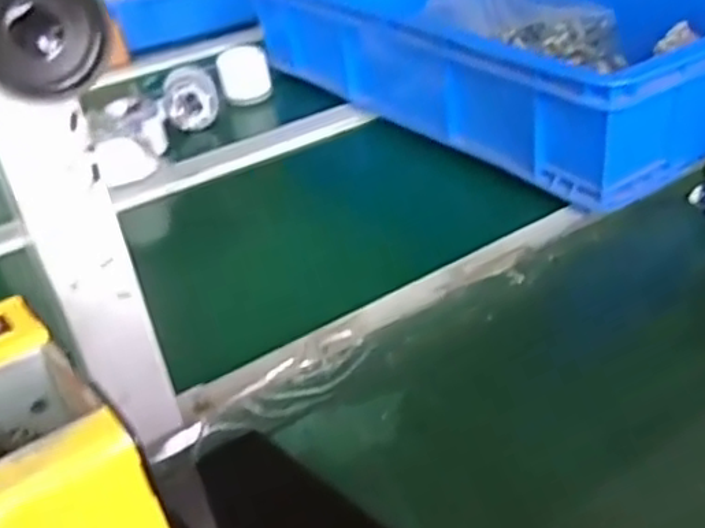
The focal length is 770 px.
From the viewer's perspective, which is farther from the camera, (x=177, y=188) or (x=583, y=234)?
(x=177, y=188)

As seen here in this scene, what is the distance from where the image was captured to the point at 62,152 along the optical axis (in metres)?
0.38

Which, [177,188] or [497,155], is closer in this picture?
[497,155]

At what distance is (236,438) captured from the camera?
1.540ft

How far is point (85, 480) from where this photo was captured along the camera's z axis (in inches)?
11.14

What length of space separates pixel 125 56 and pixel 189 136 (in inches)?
10.46

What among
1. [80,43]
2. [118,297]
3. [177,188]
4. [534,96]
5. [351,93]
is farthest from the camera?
[351,93]

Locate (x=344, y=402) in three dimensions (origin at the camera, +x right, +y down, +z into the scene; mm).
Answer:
(-5, 90, 494)

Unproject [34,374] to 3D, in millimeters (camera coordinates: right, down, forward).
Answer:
(-139, 49, 350)

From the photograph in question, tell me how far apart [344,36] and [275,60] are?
0.555ft

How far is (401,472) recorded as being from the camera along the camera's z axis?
0.44 m

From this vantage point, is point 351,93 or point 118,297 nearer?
point 118,297

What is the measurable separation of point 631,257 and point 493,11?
1.390 ft

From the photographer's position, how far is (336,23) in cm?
87.0

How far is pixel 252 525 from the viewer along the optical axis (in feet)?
1.60

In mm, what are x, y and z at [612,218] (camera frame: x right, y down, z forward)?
(214, -37, 622)

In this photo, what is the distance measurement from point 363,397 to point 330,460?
0.06 metres

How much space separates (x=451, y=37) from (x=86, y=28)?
0.45 meters

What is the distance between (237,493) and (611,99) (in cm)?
39.5

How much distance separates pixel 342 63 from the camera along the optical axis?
0.89 metres

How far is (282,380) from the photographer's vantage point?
50.3cm

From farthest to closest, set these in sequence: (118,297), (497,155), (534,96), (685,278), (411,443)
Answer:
(497,155) → (534,96) → (685,278) → (411,443) → (118,297)

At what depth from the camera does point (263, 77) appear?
965mm
